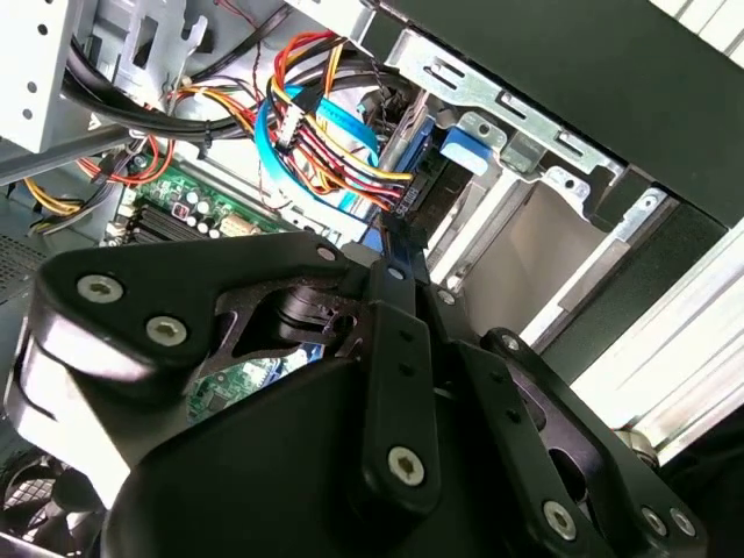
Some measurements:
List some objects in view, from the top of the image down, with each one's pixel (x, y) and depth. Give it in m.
1. black cable: [245, 48]; 0.287 m
2. metal drive bracket: [421, 61]; 0.137 m
3. black cable: [357, 64]; 0.227 m
4. black cable: [79, 65]; 0.190 m
5. metal drive bracket: [163, 71]; 0.247 m
6. blue flat cable: [327, 109]; 0.200 m
7. black cable: [142, 120]; 0.234 m
8. colored wire bundle: [335, 167]; 0.162 m
9. colored wire bundle: [150, 174]; 0.301 m
10. green circuit board: [174, 184]; 0.320 m
11. metal drive bracket: [574, 190]; 0.158 m
12. colored wire bundle: [56, 206]; 0.288 m
13. green circuit board: [212, 394]; 0.403 m
14. black computer fan: [48, 503]; 0.318 m

